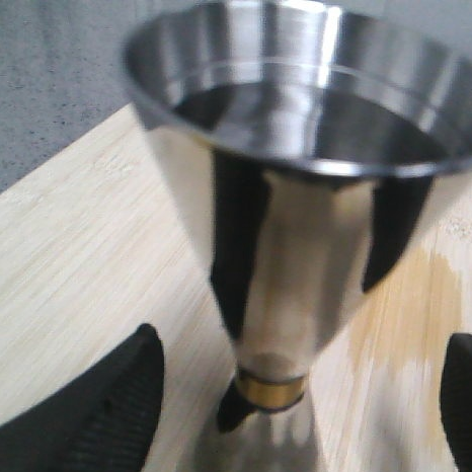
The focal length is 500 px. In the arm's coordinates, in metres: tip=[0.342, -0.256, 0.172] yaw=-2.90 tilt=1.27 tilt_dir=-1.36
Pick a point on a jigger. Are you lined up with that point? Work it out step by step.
Jigger: at (317, 131)
Going straight down, the gripper lands at: (305, 364)
Gap right in the image ≈ -0.005 m, ignoring height (the point only appears right of the landing spot because of the viewpoint)
Gap up in the image ≈ 0.008 m
Image right, in the arm's axes = (cos(yaw), sin(yaw)) = (cos(-2.90), sin(-2.90)) = (-0.971, -0.239)
Image up, in the arm's axes = (-sin(yaw), cos(yaw)) = (0.239, -0.971)
Move = gap right × image right + gap up × image up = -0.005 × (-0.971, -0.239) + 0.008 × (0.239, -0.971) = (0.007, -0.007) m
Target = tip + move = (0.342, -0.256) + (0.007, -0.007) = (0.349, -0.263) m
Distance to move = √(0.007² + (-0.007)²) = 0.010 m
Lined up (within 0.02 m)? 0.010 < 0.02, so yes
